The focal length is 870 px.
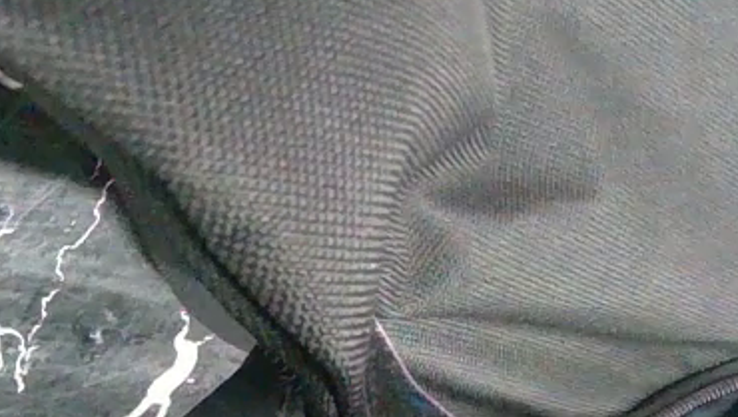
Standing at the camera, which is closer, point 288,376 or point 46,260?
point 288,376

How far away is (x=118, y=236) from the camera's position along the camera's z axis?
170 mm

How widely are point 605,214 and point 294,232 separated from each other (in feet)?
0.34

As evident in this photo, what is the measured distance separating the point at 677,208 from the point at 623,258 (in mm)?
21

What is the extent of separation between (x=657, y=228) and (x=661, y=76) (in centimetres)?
3.7

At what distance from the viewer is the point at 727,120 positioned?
213 mm

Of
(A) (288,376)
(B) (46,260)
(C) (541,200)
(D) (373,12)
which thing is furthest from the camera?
(C) (541,200)

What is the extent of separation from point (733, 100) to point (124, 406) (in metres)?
0.16

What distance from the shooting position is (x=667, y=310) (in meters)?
0.22

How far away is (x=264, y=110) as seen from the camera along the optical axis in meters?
0.12

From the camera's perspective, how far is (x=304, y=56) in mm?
123

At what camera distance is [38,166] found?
0.15 m

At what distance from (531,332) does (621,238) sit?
30 mm

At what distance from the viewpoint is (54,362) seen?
17.8 cm

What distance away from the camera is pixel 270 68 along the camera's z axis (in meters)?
0.12

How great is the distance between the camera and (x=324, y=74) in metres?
0.12

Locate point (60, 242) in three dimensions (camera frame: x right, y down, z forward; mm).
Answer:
(-59, 6, 161)

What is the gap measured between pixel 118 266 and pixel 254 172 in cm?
7.1

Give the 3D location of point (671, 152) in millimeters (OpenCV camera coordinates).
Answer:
(71, -13, 206)

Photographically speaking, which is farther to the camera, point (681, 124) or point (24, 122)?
point (681, 124)

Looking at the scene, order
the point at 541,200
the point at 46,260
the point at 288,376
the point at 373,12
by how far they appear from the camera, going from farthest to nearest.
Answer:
1. the point at 541,200
2. the point at 46,260
3. the point at 373,12
4. the point at 288,376

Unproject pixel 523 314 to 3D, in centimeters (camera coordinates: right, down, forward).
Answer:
(3.5, 2.4, 19.5)

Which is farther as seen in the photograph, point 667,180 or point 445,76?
point 667,180
